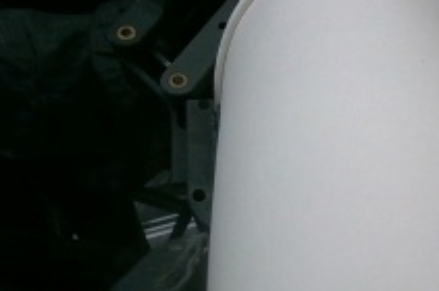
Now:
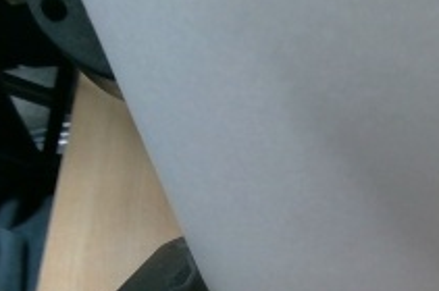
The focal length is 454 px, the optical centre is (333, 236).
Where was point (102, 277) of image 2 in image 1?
out of view
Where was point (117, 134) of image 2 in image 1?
hidden
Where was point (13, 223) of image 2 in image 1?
out of view
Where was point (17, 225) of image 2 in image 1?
out of view
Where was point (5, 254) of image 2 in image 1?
out of view
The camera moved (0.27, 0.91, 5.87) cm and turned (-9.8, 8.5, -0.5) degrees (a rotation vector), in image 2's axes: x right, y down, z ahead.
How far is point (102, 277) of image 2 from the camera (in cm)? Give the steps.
In image 1: out of view, so can't triangulate
Depth ≈ 22.3 cm
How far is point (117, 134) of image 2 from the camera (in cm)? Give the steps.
In image 1: hidden, so can't triangulate
Depth ≈ 27.8 cm
